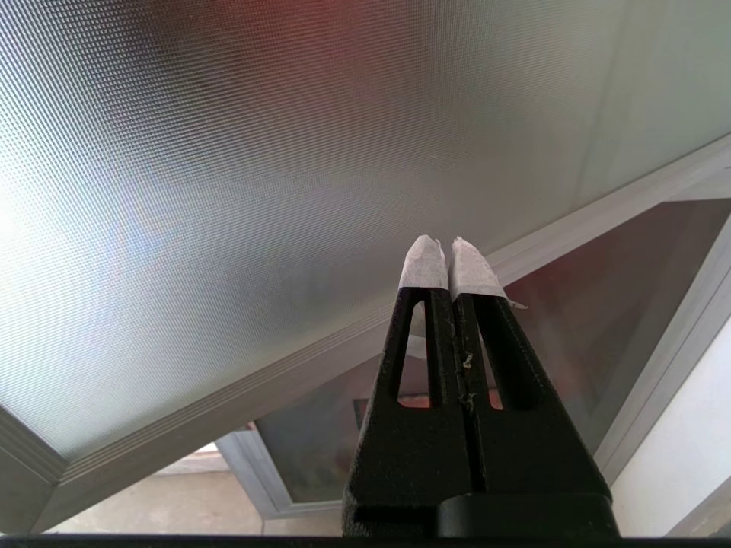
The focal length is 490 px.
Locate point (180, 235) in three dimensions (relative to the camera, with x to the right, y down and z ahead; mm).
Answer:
(-63, -13, 174)

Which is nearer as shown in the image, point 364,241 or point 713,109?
point 364,241

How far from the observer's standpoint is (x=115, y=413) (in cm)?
20.5

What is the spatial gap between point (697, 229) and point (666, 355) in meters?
0.234

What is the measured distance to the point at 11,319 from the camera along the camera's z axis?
165mm

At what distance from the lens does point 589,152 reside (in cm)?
26.4

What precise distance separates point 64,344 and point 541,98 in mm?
218

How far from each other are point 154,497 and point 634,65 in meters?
1.331

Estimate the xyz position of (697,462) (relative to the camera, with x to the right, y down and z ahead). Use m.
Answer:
(0.478, 0.272, 0.671)

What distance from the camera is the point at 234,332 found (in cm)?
21.4

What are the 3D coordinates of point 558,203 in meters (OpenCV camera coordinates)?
(0.112, -0.041, 0.278)

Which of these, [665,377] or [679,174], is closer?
[679,174]

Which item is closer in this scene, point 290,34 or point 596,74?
point 290,34

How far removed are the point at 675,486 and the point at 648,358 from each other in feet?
0.844

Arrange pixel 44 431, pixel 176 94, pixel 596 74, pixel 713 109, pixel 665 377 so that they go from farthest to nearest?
pixel 665 377, pixel 713 109, pixel 596 74, pixel 44 431, pixel 176 94

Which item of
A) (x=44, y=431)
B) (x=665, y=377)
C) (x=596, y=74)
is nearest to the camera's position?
(x=44, y=431)

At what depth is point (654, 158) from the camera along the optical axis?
1.003 feet

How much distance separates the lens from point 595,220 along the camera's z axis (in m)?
0.304

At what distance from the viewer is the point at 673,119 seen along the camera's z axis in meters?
0.291

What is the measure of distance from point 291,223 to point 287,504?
894 mm

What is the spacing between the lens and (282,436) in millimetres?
767

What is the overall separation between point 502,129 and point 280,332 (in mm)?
136

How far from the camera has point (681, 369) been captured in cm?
66.0
